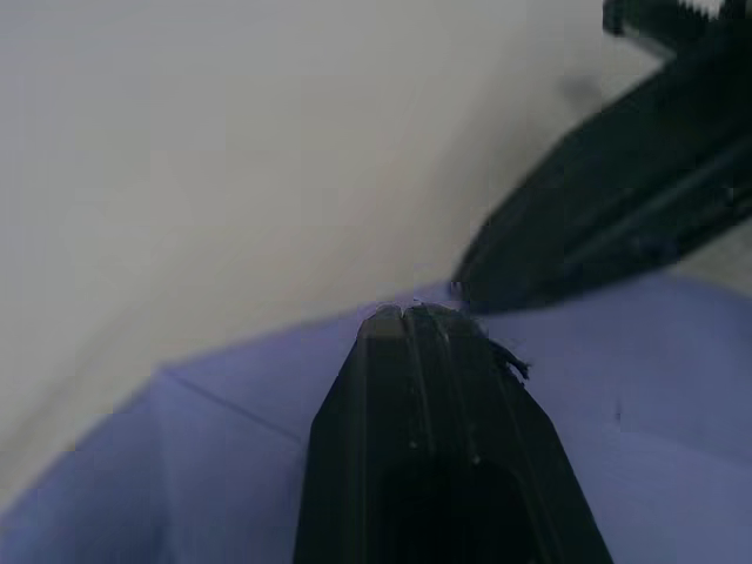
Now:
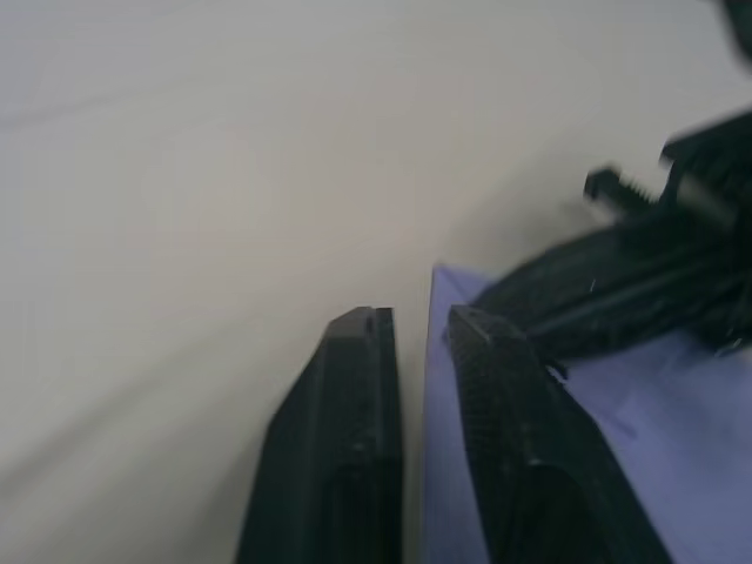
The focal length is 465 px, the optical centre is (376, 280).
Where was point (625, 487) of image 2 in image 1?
on the gripper
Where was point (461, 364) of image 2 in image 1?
on the gripper
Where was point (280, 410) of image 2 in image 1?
on the gripper
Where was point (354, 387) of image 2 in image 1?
on the gripper
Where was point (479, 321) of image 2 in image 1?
on the gripper
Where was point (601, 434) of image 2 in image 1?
on the gripper
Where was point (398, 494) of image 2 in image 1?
on the gripper
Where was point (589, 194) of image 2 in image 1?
moved
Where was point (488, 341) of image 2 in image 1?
on the gripper
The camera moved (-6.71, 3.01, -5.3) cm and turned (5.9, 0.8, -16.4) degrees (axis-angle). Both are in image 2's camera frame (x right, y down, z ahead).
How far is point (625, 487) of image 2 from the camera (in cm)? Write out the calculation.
In image 1: it moves with the camera, so can't triangulate
Depth: about 5.8 cm
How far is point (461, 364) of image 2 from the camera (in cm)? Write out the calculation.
In image 1: it moves with the camera, so can't triangulate
Depth: about 8.7 cm
